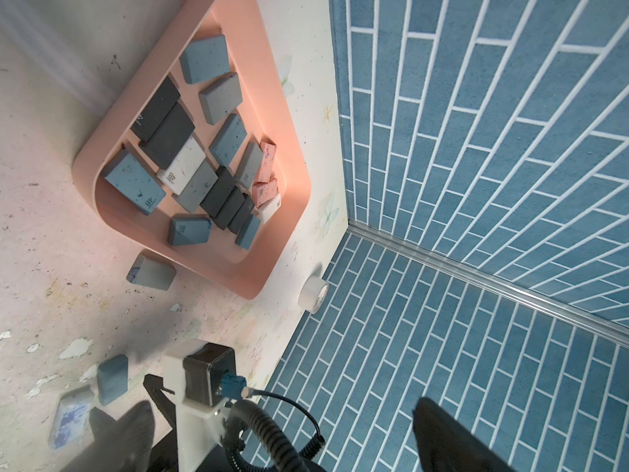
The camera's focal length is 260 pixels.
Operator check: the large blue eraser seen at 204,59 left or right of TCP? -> left
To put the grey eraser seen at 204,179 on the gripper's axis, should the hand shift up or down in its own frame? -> up
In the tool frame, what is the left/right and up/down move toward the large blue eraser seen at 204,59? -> left 6.3 centimetres / up 12.2 centimetres
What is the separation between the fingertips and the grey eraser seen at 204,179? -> around 21.3 centimetres
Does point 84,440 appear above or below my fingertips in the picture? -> below
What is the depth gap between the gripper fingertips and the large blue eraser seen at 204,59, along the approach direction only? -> around 19.2 centimetres
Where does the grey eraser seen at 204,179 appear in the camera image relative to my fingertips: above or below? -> above
